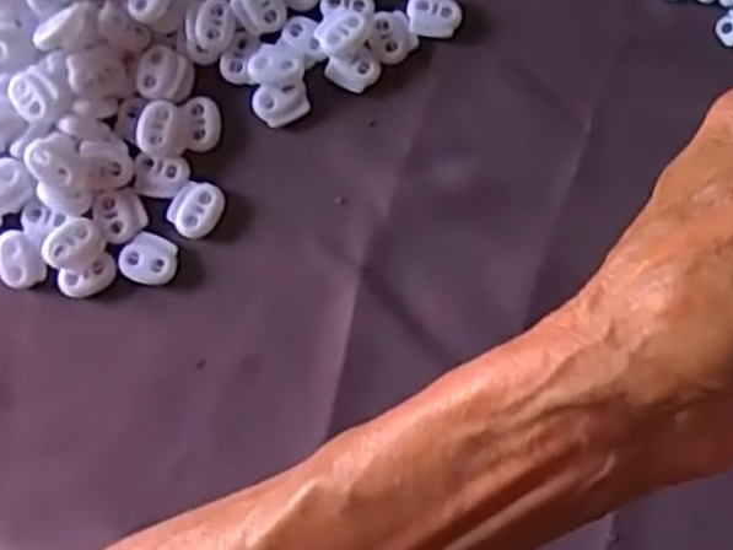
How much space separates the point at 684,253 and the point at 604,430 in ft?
0.14

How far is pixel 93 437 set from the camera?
0.38 m

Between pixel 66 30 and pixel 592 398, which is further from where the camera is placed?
pixel 66 30

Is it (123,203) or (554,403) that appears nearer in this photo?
(554,403)

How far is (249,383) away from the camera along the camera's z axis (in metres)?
0.38

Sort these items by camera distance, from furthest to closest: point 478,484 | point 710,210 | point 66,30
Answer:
point 66,30 > point 478,484 > point 710,210

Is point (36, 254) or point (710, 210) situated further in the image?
point (36, 254)

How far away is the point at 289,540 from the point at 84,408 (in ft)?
0.58

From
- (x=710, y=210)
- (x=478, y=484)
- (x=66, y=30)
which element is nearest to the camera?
(x=710, y=210)

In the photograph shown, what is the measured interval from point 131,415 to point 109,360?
0.02 m

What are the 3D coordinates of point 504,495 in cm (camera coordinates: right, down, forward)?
(3.1, 4.9, 21.5)

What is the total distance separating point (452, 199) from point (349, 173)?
0.04 m

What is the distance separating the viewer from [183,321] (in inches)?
15.09

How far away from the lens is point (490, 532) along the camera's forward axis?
0.22 meters

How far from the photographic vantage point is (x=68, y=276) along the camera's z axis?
383 millimetres

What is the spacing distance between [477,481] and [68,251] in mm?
225

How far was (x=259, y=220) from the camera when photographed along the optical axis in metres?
0.39

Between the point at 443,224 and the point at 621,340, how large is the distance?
188mm

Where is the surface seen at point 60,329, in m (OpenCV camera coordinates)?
(-0.118, 0.020, 0.387)

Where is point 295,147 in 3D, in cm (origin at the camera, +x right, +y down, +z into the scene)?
(-2.9, -5.2, 38.5)

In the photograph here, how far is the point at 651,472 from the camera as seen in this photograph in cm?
20.9

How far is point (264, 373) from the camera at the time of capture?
0.38 metres

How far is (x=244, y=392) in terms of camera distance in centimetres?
38.0
